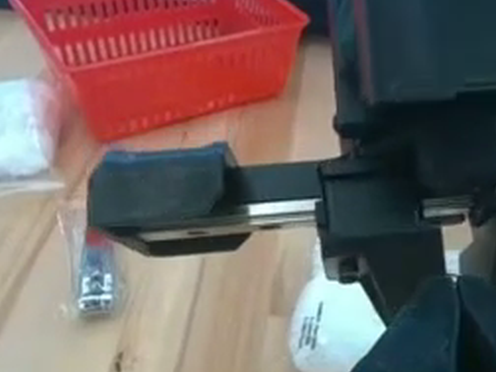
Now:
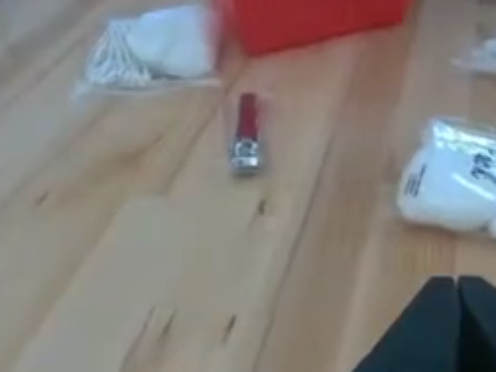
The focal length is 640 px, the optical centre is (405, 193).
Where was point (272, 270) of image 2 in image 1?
out of view
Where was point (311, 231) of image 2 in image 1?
out of view
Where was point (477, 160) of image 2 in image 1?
hidden
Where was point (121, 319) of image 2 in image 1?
out of view
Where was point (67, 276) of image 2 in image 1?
out of view
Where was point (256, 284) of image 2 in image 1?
out of view
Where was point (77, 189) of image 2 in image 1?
out of view
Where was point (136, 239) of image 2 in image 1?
out of view
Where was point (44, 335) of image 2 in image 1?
out of view
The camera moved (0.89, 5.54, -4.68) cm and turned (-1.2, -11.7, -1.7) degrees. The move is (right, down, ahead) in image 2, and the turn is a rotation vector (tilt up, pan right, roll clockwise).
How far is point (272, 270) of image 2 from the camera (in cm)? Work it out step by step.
Same point in image 1: out of view, so can't triangulate
Depth ≈ 29.9 cm
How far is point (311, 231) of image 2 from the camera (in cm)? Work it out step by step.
Same point in image 1: out of view, so can't triangulate
Depth ≈ 31.9 cm
